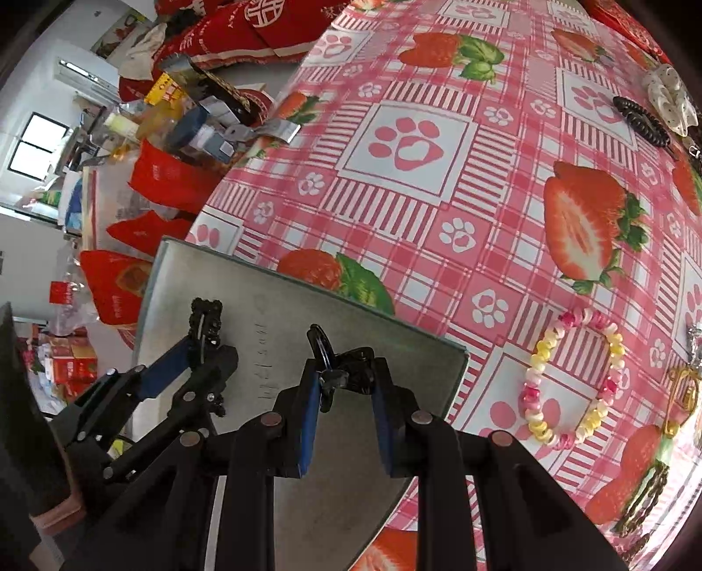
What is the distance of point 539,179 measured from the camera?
0.112 metres

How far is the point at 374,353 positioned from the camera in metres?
0.123

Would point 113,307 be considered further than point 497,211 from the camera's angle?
Yes

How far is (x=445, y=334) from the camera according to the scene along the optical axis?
12.5cm

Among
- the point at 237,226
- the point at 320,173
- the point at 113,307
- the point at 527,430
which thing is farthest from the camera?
the point at 113,307

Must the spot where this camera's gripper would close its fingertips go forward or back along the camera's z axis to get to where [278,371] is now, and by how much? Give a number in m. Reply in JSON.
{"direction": "forward", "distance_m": 0.019}

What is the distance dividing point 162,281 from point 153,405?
0.383 ft

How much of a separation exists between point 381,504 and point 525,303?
132 mm

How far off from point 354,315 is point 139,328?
170mm

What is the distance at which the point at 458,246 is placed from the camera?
12.7 centimetres

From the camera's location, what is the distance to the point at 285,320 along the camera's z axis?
15.0cm

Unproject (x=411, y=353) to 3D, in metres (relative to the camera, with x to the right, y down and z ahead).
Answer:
(0.031, 0.025, 0.121)

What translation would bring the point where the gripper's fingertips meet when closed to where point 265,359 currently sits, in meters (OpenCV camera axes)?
(-0.047, -0.001, 0.023)

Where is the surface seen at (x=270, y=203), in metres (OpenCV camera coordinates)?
(-0.052, -0.068, 0.176)

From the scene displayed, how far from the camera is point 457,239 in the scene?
0.419ft

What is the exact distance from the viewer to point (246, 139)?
214mm

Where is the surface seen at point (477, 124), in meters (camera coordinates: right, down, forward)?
(0.083, -0.110, 0.127)

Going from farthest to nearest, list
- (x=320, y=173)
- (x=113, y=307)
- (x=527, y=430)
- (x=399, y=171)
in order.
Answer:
(x=113, y=307) > (x=320, y=173) > (x=399, y=171) > (x=527, y=430)

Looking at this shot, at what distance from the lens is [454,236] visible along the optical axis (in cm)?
12.9

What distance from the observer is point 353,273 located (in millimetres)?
146

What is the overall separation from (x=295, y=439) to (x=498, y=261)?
0.394ft

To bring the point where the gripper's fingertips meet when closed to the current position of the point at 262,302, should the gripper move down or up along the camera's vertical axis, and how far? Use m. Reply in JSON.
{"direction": "up", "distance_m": 0.035}

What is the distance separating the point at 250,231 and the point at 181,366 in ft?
0.346

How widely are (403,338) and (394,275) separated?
0.119 feet

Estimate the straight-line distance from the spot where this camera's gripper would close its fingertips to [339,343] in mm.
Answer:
16

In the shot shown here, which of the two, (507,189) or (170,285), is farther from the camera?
(170,285)
